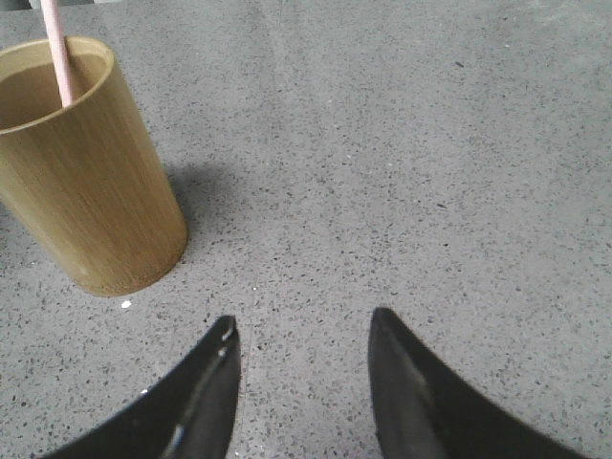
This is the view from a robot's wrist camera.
Point <601, 204> appears at a camera distance of 12 in.
Relative to the camera, point <176, 190> sits at a depth of 14 in.
The straight-line distance between point <552, 378> and point <409, 111> is 9 in.
